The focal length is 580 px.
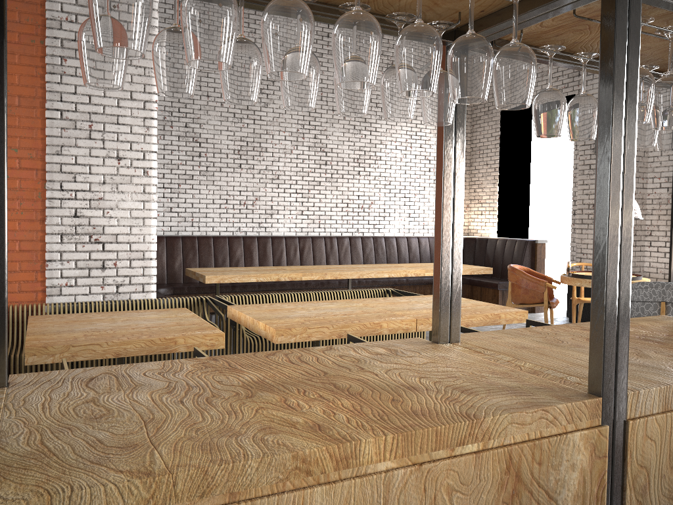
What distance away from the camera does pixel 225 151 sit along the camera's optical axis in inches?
344

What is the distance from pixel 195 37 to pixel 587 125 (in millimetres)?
1313

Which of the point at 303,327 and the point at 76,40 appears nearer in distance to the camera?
the point at 303,327

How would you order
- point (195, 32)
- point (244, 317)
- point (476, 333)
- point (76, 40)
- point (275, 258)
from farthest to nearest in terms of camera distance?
point (275, 258) > point (76, 40) > point (244, 317) > point (476, 333) > point (195, 32)

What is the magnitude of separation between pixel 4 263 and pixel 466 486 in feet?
3.43

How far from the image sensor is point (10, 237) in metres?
4.44

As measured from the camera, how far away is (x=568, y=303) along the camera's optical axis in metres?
8.80

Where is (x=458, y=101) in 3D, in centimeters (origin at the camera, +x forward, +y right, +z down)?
(132, 28, -32)

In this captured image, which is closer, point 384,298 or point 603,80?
point 603,80

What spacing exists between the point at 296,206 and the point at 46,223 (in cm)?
508

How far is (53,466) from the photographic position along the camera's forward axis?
33.9 inches

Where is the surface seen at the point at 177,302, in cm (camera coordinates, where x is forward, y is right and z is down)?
(487, -133, 51)

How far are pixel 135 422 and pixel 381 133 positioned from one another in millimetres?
9245

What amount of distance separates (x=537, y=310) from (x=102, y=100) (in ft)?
23.2

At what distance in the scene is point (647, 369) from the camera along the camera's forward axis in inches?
59.0

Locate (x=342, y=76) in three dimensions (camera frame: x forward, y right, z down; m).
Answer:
(1.13, 0.01, -0.32)

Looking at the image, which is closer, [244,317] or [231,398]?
[231,398]

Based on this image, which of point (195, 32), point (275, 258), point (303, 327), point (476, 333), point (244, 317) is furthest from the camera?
point (275, 258)

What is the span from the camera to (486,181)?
10.5 meters

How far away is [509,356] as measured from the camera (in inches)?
64.0

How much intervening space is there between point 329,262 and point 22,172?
518cm

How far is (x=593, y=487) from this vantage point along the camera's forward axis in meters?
1.24

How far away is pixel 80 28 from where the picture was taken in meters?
1.18
